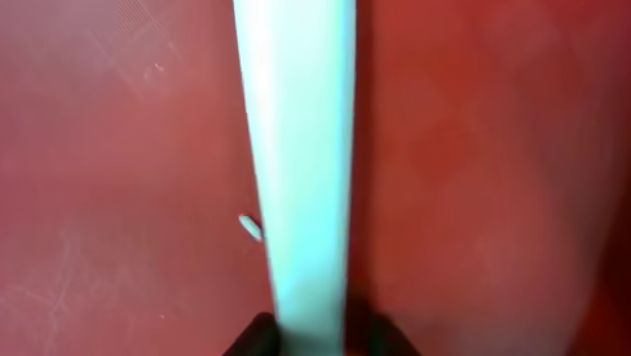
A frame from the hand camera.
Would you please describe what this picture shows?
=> A blurry close-up shows a long, pale object above a reddish surface, with a tiny pale fragment beside it and dark shapes at the bottom edge.
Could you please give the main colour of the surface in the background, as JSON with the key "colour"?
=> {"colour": "red"}
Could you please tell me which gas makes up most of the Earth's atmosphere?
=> Nitrogen
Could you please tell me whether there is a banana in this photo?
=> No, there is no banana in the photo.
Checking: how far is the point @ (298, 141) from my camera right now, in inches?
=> 3.1in.
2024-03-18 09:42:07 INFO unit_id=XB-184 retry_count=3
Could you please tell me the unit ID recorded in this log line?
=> The unit ID is XB-184.
